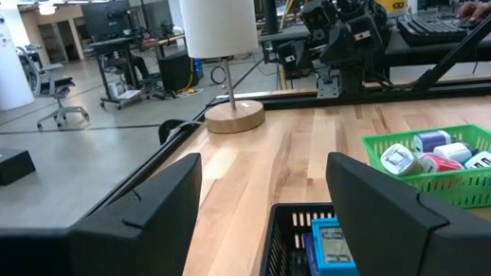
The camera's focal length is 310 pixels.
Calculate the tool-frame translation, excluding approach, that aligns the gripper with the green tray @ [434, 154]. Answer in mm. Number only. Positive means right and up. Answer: (+211, -108)
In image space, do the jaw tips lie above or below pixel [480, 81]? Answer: Below
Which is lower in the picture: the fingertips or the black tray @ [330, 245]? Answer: The black tray @ [330, 245]
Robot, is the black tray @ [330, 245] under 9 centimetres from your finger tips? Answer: Nope
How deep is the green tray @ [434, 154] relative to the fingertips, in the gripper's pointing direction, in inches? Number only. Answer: 8.3
